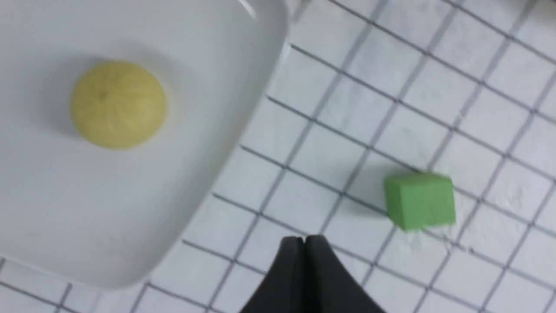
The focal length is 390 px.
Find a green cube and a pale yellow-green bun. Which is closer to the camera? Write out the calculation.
Green cube: pixel (419, 192), depth ≈ 25.6 cm
Pale yellow-green bun: pixel (118, 98), depth ≈ 22.8 cm
Compare the depths: 22.8 < 25.6
Answer: pale yellow-green bun
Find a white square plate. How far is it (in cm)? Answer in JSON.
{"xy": [99, 204], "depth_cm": 27.0}
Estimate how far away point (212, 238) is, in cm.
28.4
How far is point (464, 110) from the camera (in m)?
0.29
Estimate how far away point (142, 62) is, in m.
0.26
